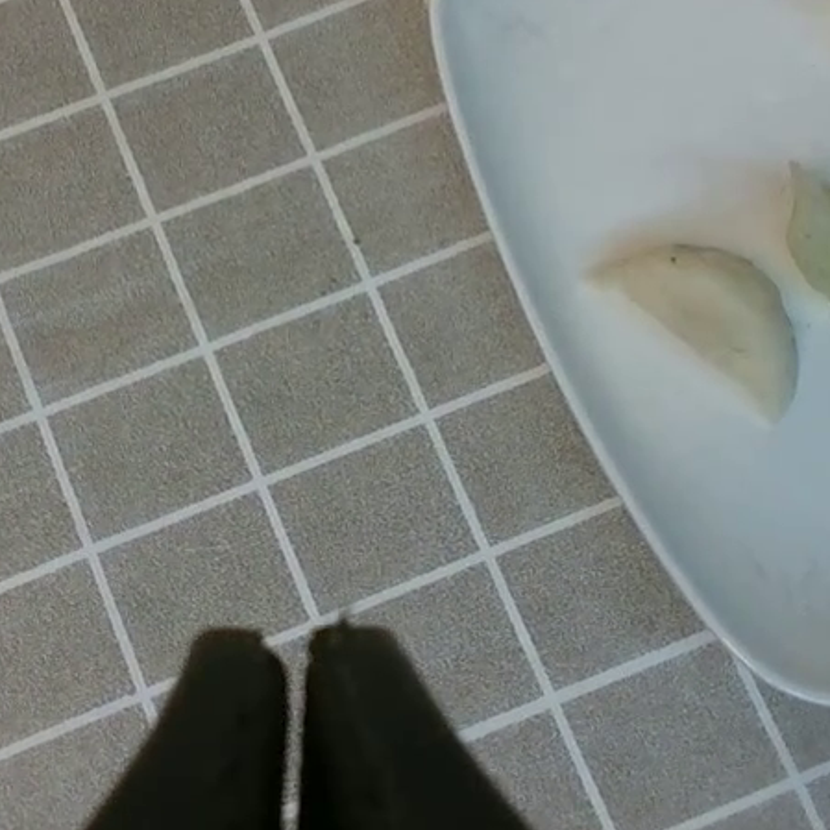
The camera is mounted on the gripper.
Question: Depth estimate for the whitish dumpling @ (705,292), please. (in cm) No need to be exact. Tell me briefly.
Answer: In this image, the depth of the whitish dumpling @ (705,292) is roughly 43 centimetres.

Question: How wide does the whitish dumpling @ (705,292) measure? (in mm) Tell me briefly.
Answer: The whitish dumpling @ (705,292) is roughly 26 millimetres across.

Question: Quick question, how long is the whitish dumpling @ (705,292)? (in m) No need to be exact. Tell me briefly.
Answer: Measured end to end, the whitish dumpling @ (705,292) is approximately 0.05 metres.

